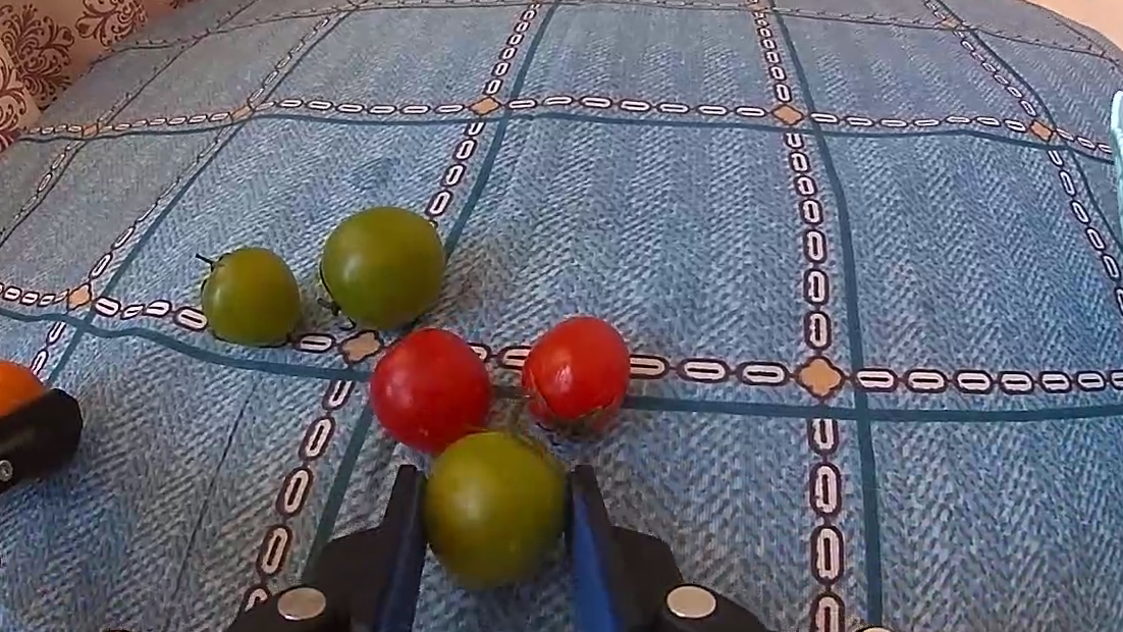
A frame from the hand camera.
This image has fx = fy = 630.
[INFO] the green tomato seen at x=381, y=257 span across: 3.4 cm
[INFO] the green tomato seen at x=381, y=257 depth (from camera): 16.3 cm
